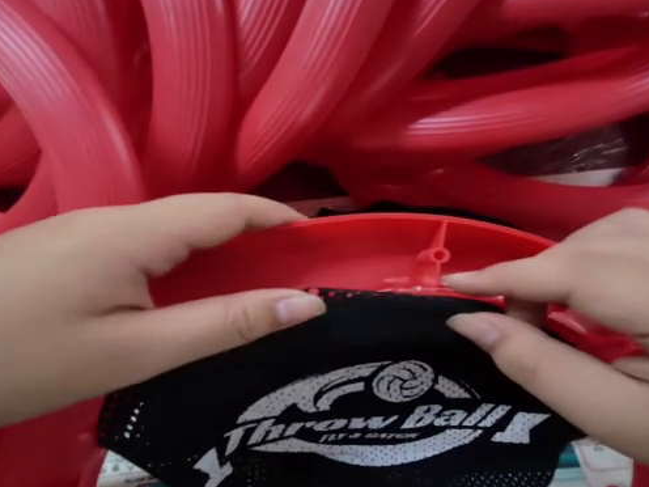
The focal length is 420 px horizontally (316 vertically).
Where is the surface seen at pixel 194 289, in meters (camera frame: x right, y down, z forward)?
(-0.044, 0.021, 0.144)

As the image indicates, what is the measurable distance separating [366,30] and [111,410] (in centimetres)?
20.7

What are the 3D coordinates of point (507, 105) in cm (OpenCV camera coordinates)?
(9.1, -8.8, 22.5)

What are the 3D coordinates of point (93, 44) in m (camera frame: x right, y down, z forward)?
(-0.099, -0.111, 0.222)

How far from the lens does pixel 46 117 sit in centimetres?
21.7

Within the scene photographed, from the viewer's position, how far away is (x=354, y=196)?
32.5cm

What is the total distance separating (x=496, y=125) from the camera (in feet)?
0.740

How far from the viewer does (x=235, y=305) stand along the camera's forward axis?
4.81 inches

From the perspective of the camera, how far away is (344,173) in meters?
0.327

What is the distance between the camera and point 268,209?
0.476 feet

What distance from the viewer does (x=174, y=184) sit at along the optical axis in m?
0.232

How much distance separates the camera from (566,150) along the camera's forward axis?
1.103 feet

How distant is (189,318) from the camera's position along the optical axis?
0.366 ft
